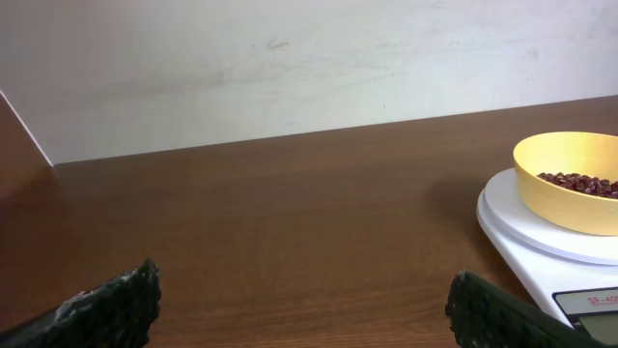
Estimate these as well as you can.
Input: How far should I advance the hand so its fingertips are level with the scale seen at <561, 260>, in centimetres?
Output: About 13.3 cm.
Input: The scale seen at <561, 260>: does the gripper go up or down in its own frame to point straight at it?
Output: Move the gripper down.
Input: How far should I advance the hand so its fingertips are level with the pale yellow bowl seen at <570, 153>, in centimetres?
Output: About 23.1 cm.
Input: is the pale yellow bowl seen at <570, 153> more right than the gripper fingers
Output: Yep.
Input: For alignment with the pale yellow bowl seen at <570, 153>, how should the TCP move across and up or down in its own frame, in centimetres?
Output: It's 27.2 cm right and 5.1 cm down.
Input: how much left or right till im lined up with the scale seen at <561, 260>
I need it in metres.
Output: 0.213 m right or so.
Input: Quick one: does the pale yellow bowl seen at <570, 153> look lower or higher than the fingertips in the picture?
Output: The pale yellow bowl seen at <570, 153> is higher in the picture.
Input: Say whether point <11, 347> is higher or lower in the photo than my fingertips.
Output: In the photo, point <11, 347> appears lower than the fingertips.
